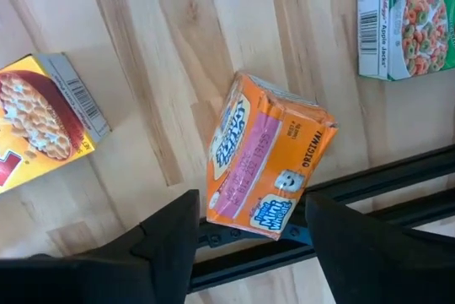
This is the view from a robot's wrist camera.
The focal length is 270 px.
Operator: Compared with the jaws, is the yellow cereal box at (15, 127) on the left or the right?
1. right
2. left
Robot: 2.
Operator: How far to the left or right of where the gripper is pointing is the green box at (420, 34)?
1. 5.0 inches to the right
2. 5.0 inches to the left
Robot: 1.
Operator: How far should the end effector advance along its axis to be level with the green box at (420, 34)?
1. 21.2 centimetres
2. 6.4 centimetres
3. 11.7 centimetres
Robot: 3.
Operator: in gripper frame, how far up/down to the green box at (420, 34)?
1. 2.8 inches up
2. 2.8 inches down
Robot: 1.
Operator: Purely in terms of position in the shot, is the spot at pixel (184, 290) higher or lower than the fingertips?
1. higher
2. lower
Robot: 2.
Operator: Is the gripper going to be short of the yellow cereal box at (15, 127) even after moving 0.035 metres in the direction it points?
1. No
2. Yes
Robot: 2.
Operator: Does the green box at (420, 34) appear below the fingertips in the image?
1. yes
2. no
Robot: 2.
